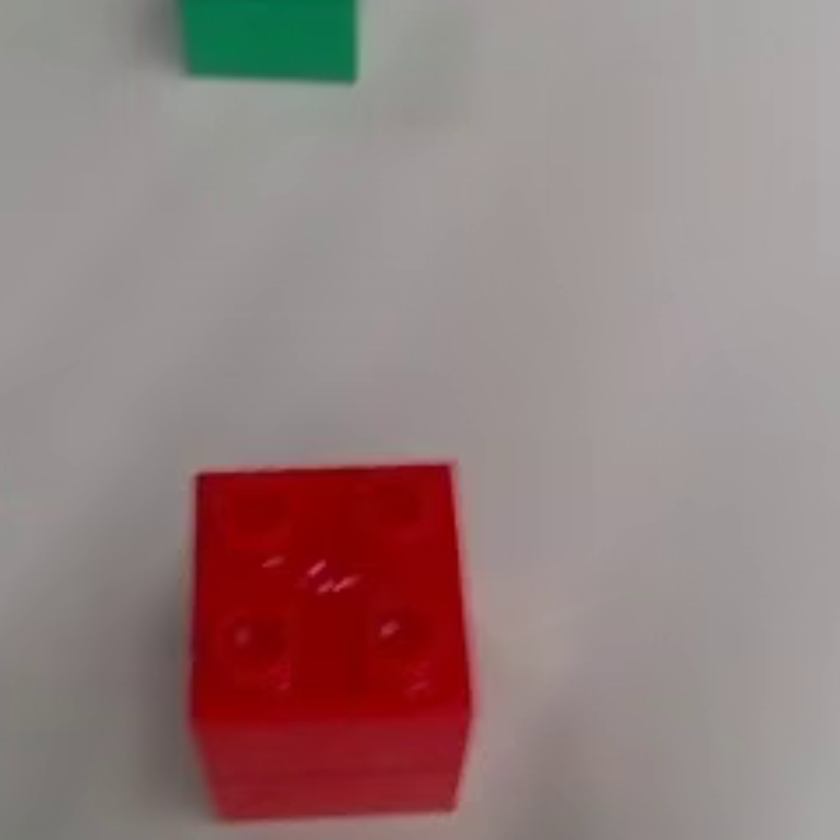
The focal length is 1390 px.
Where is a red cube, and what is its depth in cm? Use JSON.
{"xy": [327, 572], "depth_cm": 15.1}
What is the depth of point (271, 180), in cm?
23.2
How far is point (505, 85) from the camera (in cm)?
24.5
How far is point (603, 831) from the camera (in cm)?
17.0
